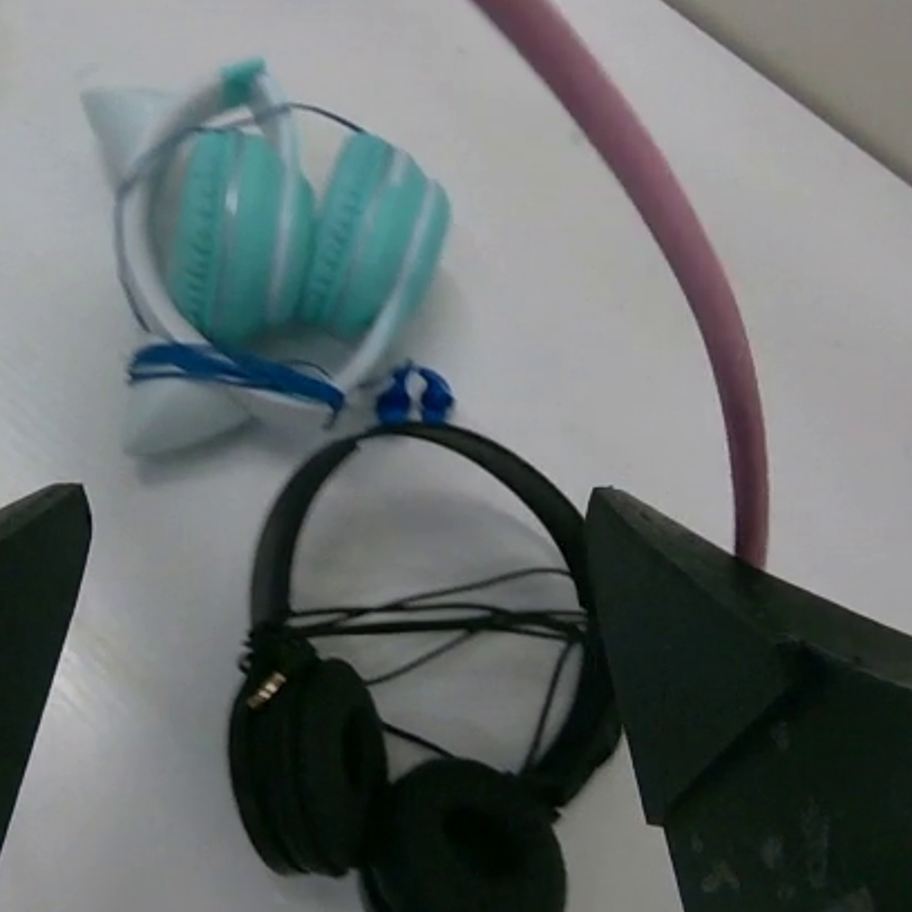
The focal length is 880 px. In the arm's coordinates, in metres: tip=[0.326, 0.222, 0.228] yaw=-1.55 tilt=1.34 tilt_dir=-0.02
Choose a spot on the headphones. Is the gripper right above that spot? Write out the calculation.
Headphones: at (452, 848)
Spot straight below the gripper: (251, 669)
Error right in the picture: about 0.070 m
Error up in the picture: about -0.053 m
Picture right, in the arm's axes = (cos(yaw), sin(yaw)) = (cos(-1.55), sin(-1.55)) = (0.021, -1.000)
Picture up, in the arm's axes = (-sin(yaw), cos(yaw)) = (1.000, 0.021)
Move = error right * picture right + error up * picture up = 0.070 * (0.021, -1.000) + (-0.053) * (1.000, 0.021) = (-0.052, -0.071) m
New position = tip + move = (0.326, 0.222) + (-0.052, -0.071) = (0.274, 0.151) m
Distance to move = sqrt((-0.052)^2 + (-0.071)^2) = 0.088 m
Lined up (within 0.02 m)? 0.088 >= 0.02, so no
